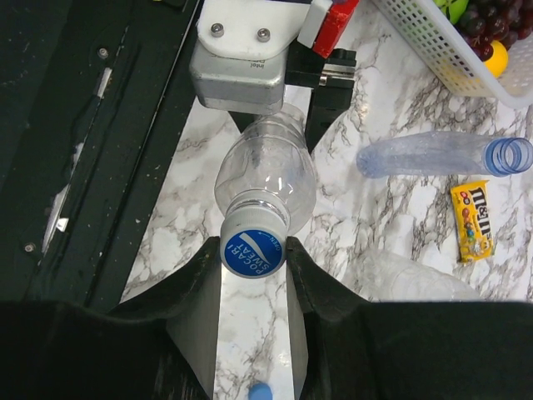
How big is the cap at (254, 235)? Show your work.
Physical size ≈ 3.1 cm
Edges: (254, 204), (254, 277)
Size in pixels = 277 − 204 = 73 px
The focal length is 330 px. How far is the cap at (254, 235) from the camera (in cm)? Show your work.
Depth = focal length × physical size / size in pixels = 330 × 3.1 / 73 = 14.0 cm
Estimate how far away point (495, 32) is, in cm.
39.7
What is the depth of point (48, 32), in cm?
36.6
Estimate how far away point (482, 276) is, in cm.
52.8
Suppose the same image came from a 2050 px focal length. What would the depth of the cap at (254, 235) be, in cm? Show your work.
Depth = focal length × physical size / size in pixels = 2050 × 3.1 / 73 = 87.1 cm
